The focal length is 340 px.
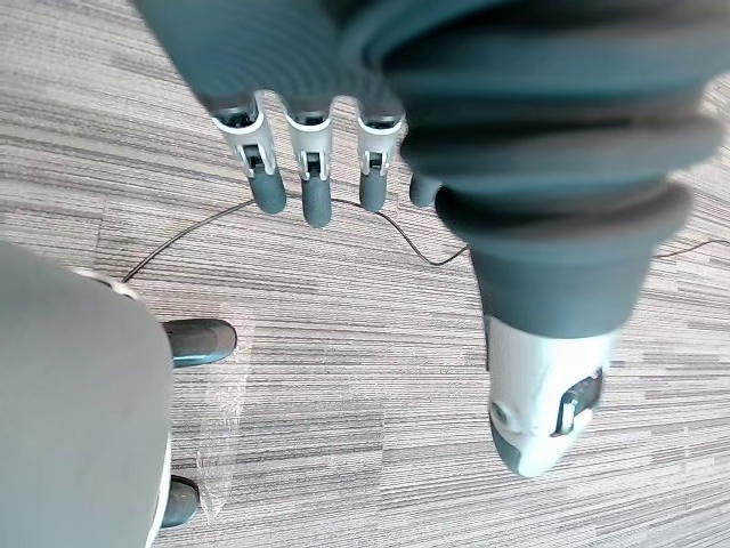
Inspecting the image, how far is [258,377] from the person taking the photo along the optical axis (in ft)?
1.863

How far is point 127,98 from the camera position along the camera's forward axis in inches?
20.37

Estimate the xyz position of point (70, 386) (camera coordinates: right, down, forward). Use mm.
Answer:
(-136, 47, 155)

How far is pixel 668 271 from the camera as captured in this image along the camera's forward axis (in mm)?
1047

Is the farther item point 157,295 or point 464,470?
point 464,470

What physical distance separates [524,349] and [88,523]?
0.205m

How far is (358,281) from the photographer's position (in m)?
0.650

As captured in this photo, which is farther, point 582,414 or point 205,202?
point 205,202

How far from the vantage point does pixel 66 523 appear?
5.73 inches

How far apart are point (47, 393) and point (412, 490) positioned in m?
0.652

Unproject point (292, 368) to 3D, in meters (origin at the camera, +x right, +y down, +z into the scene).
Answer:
(-0.139, 0.147, 0.590)

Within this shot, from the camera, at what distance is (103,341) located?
178 millimetres

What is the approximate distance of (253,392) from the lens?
1.848 ft

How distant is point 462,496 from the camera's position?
69.5 centimetres

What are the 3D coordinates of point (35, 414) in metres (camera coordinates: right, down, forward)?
(-0.136, 0.054, 0.138)

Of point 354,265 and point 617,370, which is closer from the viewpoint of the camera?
point 354,265

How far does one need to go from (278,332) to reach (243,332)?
0.056m

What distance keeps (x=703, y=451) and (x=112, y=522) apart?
1.471 meters

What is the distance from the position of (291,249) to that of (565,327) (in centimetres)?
57.1

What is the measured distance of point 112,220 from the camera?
50.0cm

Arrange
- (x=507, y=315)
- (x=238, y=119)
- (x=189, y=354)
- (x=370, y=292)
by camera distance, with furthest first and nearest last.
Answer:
(x=370, y=292) → (x=189, y=354) → (x=238, y=119) → (x=507, y=315)

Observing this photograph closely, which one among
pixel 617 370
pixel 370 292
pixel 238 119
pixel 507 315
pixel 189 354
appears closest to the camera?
pixel 507 315

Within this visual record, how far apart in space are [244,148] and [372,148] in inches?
1.87
